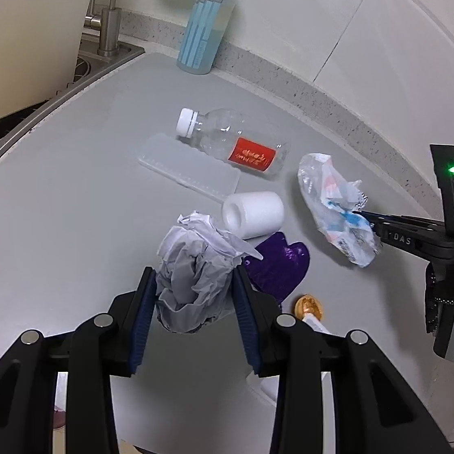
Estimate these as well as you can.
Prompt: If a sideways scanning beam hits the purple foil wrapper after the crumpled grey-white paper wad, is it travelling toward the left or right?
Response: right

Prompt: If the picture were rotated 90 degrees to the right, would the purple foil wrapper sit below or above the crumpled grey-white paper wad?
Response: below

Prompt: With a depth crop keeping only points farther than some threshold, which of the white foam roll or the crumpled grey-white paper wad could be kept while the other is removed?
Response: the white foam roll

